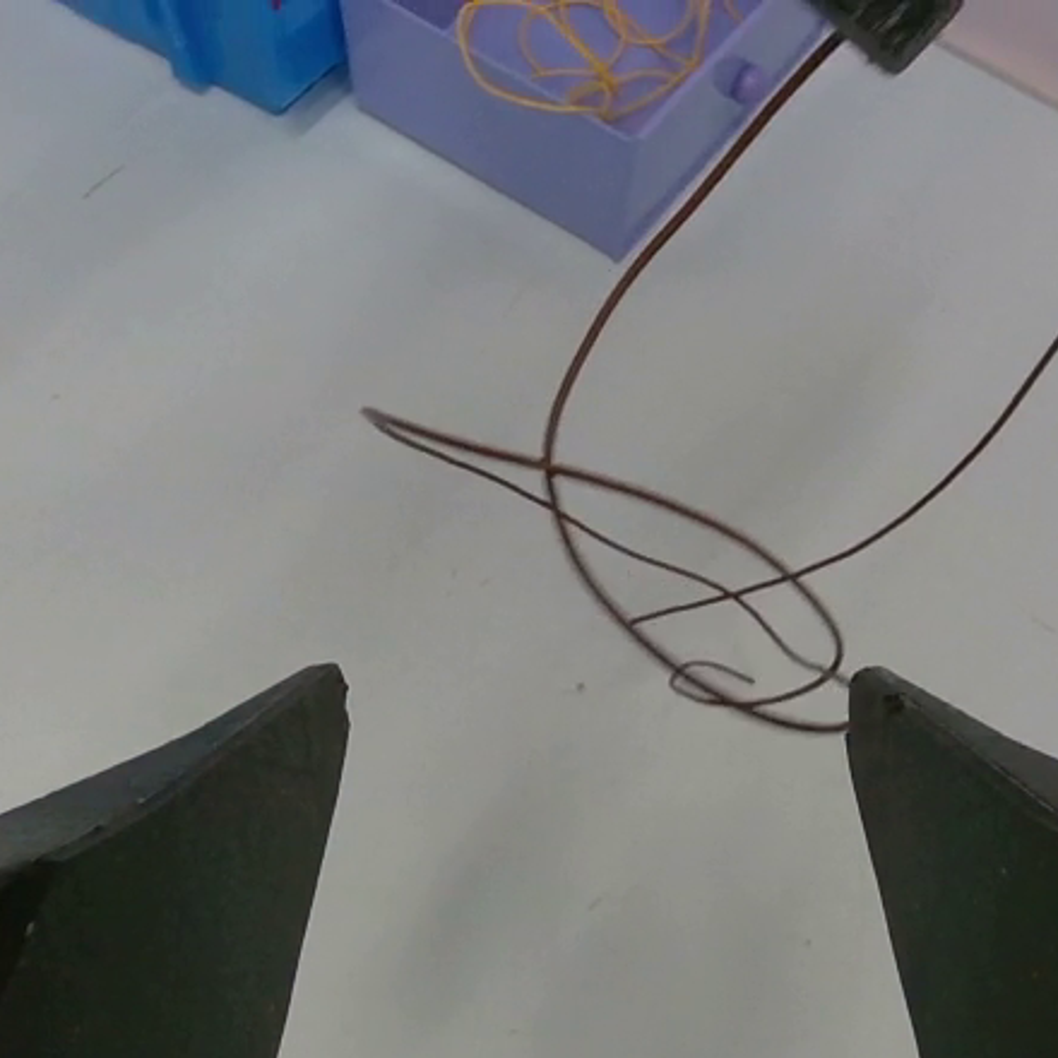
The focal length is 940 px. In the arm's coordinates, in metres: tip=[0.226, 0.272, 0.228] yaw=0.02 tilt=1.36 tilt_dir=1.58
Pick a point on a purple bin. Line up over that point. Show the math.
Purple bin: at (602, 179)
Going straight down, the gripper lands at: (554, 896)
Offset right in the picture ≈ 0.013 m
Offset up in the picture ≈ 0.303 m
Picture right, in the arm's axes = (cos(yaw), sin(yaw)) = (cos(0.02), sin(0.02)) = (1.000, 0.020)
Picture up, in the arm's axes = (-sin(yaw), cos(yaw)) = (-0.020, 1.000)
Move = offset right × picture right + offset up × picture up = 0.013 × (1.000, 0.020) + 0.303 × (-0.020, 1.000) = (0.007, 0.303) m
Goal = tip + move = (0.226, 0.272) + (0.007, 0.303) = (0.233, 0.575) m
Length of the move = √(0.007² + 0.303²) = 0.303 m
Already lined up (within 0.02 m)? 0.303 ≥ 0.02, so no
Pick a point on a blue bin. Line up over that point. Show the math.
Blue bin: at (260, 49)
Going straight down, the gripper lands at: (554, 896)
Offset right in the picture ≈ -0.147 m
Offset up in the picture ≈ 0.365 m
Picture right, in the arm's axes = (cos(yaw), sin(yaw)) = (cos(0.02), sin(0.02)) = (1.000, 0.020)
Picture up, in the arm's axes = (-sin(yaw), cos(yaw)) = (-0.020, 1.000)
Move = offset right × picture right + offset up × picture up = -0.147 × (1.000, 0.020) + 0.365 × (-0.020, 1.000) = (-0.154, 0.362) m
Goal = tip + move = (0.226, 0.272) + (-0.154, 0.362) = (0.072, 0.634) m
Length of the move = √((-0.154)² + 0.362²) = 0.393 m
Already lined up (within 0.02 m)? 0.393 ≥ 0.02, so no
